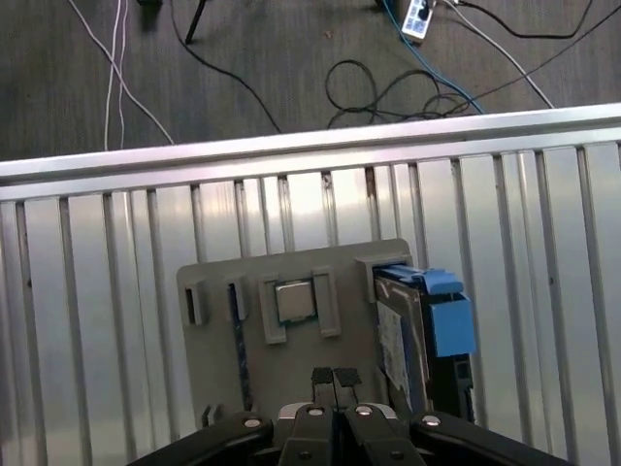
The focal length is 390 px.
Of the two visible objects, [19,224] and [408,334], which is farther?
[19,224]

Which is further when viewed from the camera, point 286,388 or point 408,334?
point 286,388

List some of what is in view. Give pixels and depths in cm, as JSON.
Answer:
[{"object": "chip", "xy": [293, 302], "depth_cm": 33.1}, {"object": "disk", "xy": [412, 335], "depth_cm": 21.2}]

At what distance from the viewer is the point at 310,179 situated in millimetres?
352

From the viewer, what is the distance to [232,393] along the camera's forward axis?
33.6 cm

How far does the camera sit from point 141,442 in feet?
1.126

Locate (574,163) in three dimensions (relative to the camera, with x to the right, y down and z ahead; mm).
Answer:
(249, -69, 356)

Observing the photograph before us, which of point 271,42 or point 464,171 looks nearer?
point 464,171

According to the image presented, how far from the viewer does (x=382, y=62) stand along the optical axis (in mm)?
1207

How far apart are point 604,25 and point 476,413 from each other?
1470 mm

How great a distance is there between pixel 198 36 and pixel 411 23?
26.36 inches

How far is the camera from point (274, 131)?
47.21 inches

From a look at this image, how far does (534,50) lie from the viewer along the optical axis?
4.040ft

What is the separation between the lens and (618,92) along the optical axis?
48.67 inches

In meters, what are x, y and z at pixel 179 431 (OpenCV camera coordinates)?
(-0.115, 0.175, 0.344)

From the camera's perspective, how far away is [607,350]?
0.353 metres

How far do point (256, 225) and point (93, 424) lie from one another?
23.2cm

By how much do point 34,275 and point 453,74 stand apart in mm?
1252
